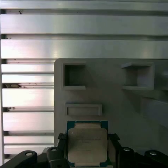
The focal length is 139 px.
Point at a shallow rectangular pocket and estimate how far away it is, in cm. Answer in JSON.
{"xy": [83, 109], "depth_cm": 21.1}
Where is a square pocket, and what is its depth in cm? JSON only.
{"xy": [74, 76], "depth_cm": 22.1}
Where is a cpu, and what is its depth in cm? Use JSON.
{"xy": [87, 144], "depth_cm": 14.2}
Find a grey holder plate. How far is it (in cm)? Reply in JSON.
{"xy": [118, 109], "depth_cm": 22.5}
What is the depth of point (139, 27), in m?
0.226
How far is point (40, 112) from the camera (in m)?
0.227
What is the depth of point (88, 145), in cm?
14.2
